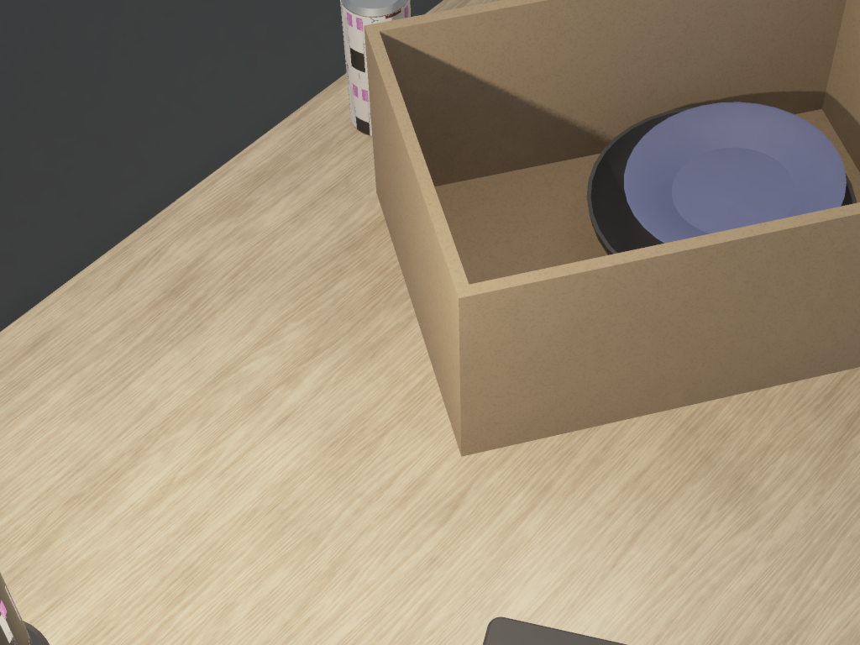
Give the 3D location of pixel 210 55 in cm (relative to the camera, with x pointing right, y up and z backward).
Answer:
(-33.5, 40.6, -242.2)

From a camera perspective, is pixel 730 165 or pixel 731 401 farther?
pixel 730 165

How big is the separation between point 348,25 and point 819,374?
435 millimetres

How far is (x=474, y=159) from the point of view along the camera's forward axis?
1.240 meters

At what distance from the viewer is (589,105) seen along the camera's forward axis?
1.226m

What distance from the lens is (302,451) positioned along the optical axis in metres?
1.100

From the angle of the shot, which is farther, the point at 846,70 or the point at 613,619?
the point at 846,70

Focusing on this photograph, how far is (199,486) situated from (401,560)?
0.151 m

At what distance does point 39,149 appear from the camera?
2303mm

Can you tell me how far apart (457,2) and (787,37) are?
12.26 inches

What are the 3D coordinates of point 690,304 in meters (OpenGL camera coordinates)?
(0.168, 0.012, -1.025)

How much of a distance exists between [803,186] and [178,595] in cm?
54.0

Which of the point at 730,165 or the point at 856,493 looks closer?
the point at 856,493

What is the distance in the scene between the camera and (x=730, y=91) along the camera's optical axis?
4.113ft

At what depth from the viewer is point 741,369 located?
3.603ft

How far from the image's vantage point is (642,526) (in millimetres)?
1055

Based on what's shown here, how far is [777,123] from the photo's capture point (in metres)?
1.208
